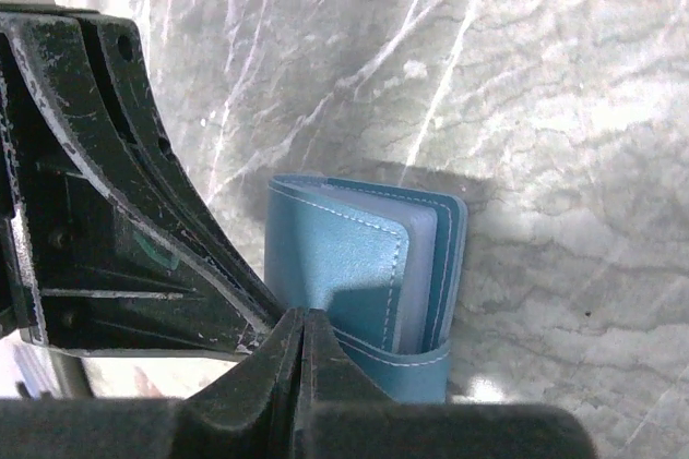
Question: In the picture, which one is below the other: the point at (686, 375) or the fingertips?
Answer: The point at (686, 375)

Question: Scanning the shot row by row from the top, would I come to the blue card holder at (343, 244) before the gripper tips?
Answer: Yes

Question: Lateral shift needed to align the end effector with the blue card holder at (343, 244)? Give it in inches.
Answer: Right: 0.4 inches

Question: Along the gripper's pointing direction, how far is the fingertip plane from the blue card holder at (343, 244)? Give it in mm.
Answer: 12 millimetres

